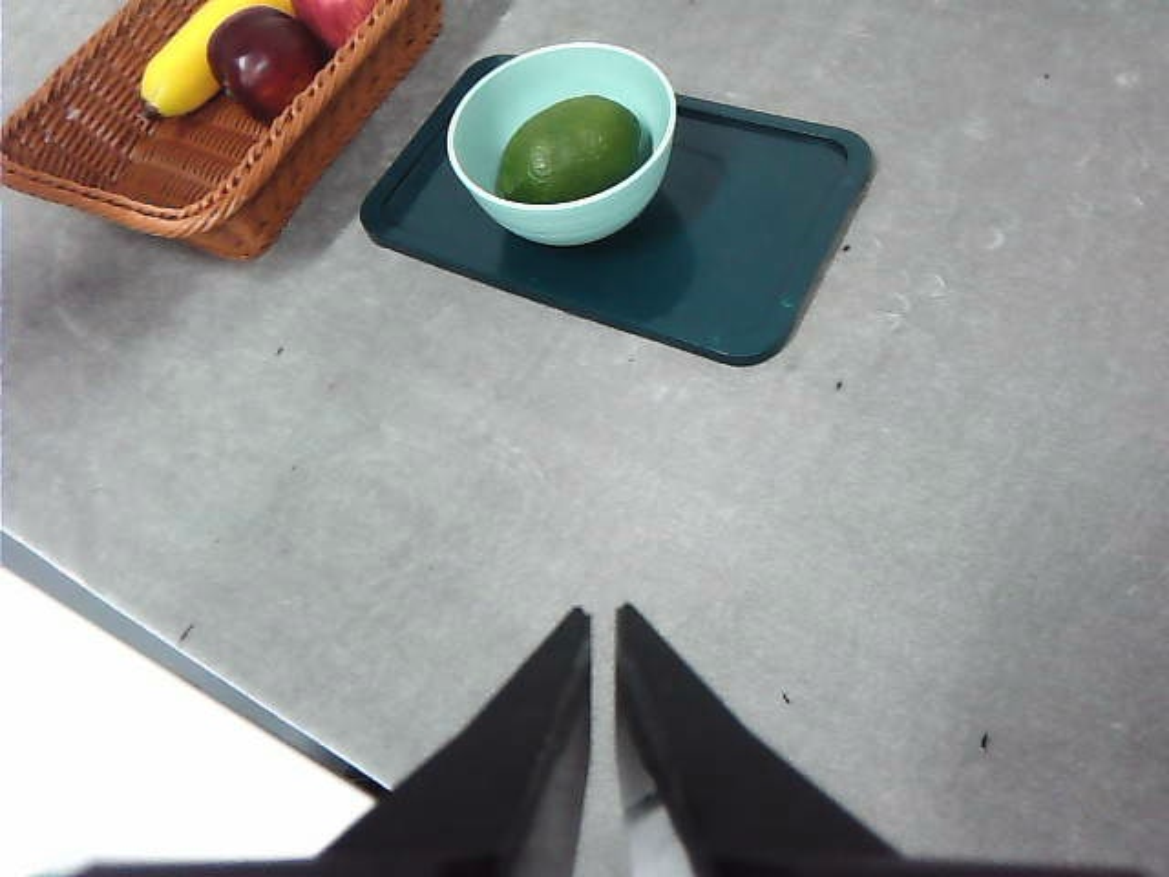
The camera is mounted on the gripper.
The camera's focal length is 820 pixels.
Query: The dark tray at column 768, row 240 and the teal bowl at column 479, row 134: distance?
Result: around 16.7 cm
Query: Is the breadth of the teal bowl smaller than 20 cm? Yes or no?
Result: yes
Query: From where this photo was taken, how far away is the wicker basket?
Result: around 52.7 cm
